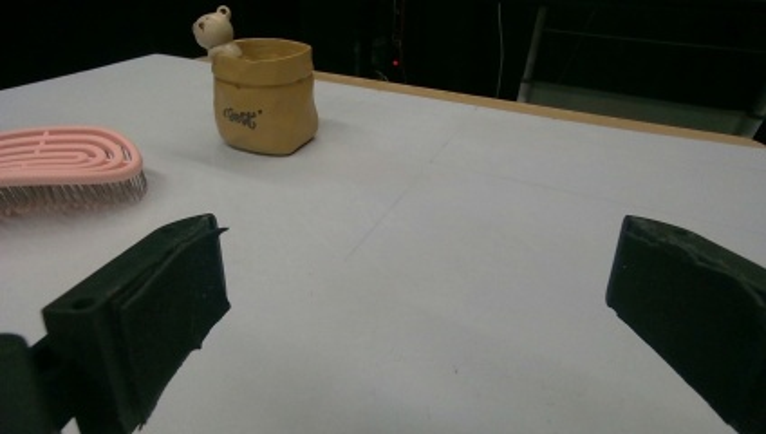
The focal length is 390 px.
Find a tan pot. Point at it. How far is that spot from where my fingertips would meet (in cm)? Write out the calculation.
Where the fingertips would meet: pixel (413, 239), depth ≈ 11.2 cm
Tan pot: pixel (264, 96), depth ≈ 29.1 cm
Ahead = object depth − fingertip depth = 29.1 − 11.2 = 17.9 cm
Right of the fingertips ≈ -9.6 cm
Down from the fingertips ≈ -9.6 cm
Total distance = √(ahead² + right² + down²) = √(17.9² + (-9.6)² + (-9.6)²) = 22.5 cm
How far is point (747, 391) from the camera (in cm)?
6.3
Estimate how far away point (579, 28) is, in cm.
146.2
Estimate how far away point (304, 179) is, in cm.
29.1
